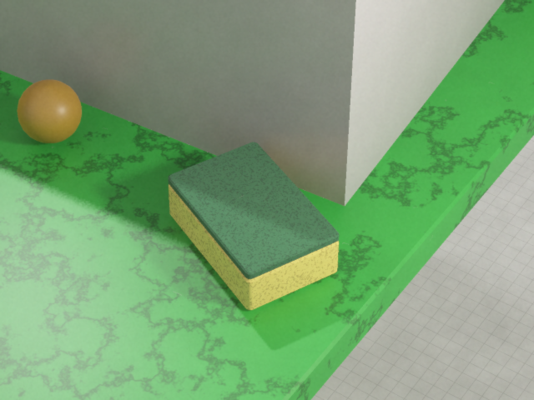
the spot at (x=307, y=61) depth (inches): 36
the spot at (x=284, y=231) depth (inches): 36
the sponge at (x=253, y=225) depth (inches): 36
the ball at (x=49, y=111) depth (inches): 39
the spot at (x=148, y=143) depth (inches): 40
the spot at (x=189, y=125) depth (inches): 40
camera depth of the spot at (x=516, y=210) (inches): 80
